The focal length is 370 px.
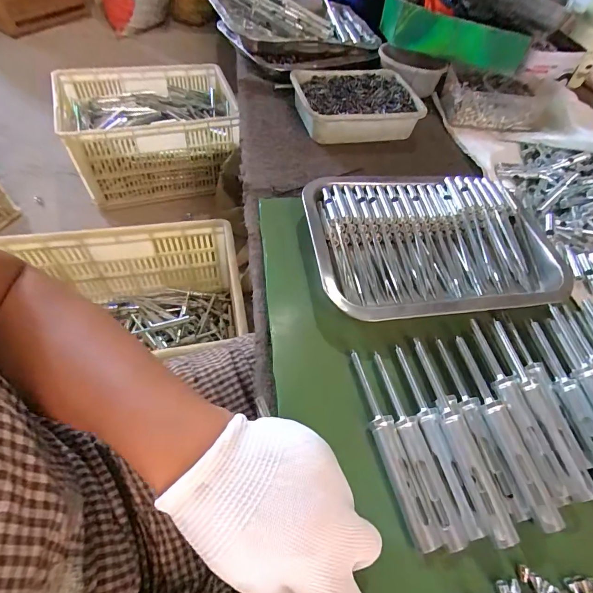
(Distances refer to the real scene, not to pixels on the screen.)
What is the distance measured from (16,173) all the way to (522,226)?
1360mm

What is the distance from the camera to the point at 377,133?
51.0 centimetres

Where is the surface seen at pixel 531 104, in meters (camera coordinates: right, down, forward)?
(0.355, -0.290, 0.525)

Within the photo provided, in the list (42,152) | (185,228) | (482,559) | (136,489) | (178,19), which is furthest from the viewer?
(178,19)

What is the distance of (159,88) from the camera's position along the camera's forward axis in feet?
3.697

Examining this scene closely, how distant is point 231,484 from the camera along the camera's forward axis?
0.655ft

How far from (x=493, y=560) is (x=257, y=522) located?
0.177 metres

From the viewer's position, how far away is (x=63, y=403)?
9.54 inches

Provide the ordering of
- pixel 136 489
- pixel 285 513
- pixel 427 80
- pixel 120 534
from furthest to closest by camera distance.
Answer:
1. pixel 427 80
2. pixel 136 489
3. pixel 120 534
4. pixel 285 513

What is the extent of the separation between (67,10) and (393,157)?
197.4 centimetres

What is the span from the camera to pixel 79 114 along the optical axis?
1.056 meters

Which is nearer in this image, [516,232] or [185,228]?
[516,232]

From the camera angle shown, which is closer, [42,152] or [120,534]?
[120,534]

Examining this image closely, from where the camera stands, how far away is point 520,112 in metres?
0.533

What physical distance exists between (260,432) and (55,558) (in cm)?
13.5

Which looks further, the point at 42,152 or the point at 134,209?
the point at 42,152

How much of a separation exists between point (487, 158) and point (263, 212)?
337mm

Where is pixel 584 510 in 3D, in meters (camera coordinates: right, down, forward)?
(0.218, 0.162, 0.263)

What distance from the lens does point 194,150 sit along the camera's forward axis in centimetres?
109.2

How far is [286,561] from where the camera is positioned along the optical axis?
187 millimetres

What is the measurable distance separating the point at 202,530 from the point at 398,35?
2.250 feet

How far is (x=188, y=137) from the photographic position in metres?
1.061

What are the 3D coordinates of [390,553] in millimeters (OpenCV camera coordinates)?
(63, 171, 244)
